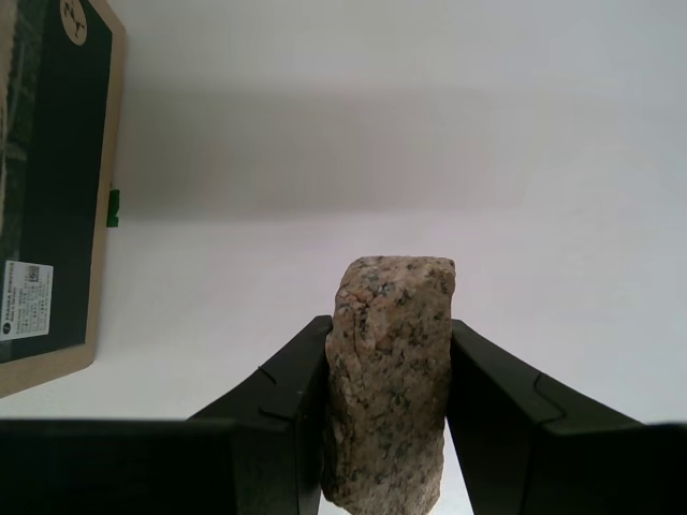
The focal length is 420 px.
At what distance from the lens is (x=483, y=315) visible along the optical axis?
0.260 meters

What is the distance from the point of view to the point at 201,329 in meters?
0.237

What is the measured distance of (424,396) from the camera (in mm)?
82

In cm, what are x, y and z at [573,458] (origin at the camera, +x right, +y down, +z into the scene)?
(2.6, 2.4, 5.0)

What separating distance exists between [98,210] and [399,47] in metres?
0.206

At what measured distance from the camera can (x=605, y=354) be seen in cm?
27.7

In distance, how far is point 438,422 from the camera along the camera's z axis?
0.088 meters

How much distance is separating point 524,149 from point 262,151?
17.2 centimetres

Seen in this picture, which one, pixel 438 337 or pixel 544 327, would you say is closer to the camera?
pixel 438 337

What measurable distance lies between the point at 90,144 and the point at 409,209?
0.582 ft

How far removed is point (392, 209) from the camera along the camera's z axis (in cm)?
25.5

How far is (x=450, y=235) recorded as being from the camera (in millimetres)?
260

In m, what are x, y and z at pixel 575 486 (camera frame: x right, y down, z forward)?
(0.026, 0.027, 0.049)

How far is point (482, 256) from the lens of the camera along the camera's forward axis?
0.263 metres

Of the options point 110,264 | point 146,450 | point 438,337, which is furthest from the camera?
point 110,264

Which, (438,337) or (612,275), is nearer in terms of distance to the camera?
(438,337)

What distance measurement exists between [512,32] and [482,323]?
19.9 cm

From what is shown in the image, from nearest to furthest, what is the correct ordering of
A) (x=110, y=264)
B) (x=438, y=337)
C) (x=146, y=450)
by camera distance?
(x=146, y=450)
(x=438, y=337)
(x=110, y=264)

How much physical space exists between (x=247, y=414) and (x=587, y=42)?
344 millimetres

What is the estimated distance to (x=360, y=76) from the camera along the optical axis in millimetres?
266

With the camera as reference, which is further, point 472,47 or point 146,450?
point 472,47

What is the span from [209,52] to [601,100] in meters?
0.266

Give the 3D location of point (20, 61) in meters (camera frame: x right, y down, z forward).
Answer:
(-0.129, -0.076, 0.160)
